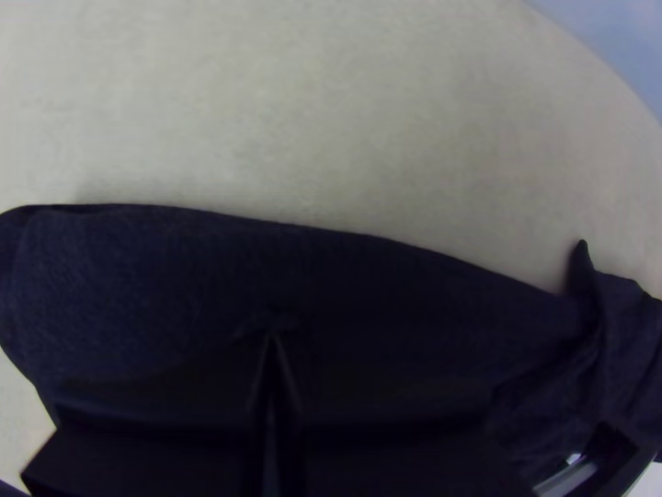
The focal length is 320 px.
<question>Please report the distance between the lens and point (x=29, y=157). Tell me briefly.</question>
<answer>About 119 mm from the camera.</answer>
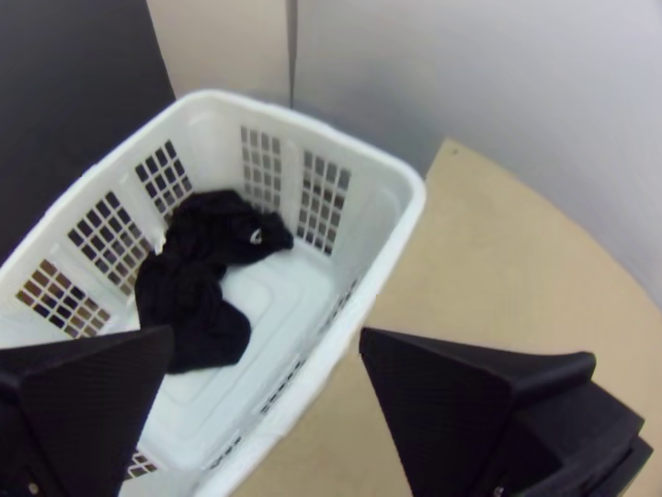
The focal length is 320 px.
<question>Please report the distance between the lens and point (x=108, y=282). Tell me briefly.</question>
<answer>About 440 mm from the camera.</answer>
